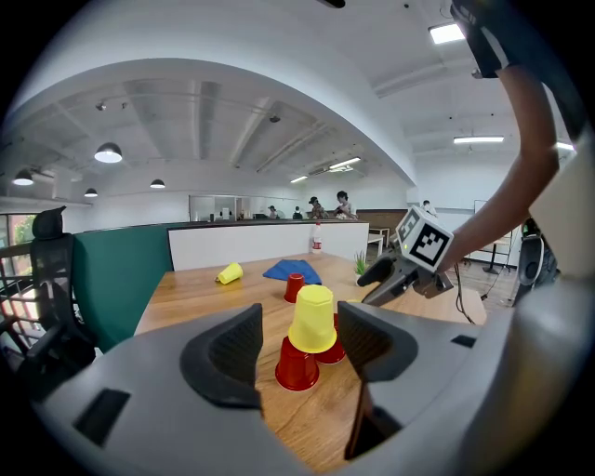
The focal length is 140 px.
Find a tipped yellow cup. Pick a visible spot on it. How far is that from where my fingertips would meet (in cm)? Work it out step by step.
Where the fingertips would meet: at (307, 301), depth ≈ 11.0 cm
Tipped yellow cup: at (229, 273), depth ≈ 49.2 cm
Forward = object depth - fingertip depth = 49.2 - 11.0 = 38.2 cm
Right of the fingertips ≈ -26.9 cm
Down from the fingertips ≈ 8.6 cm
Straight-line distance = √(forward² + right² + down²) = √(38.2² + (-26.9)² + 8.6²) = 47.5 cm
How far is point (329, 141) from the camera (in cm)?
351.4
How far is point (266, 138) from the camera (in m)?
3.473
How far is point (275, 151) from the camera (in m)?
4.192
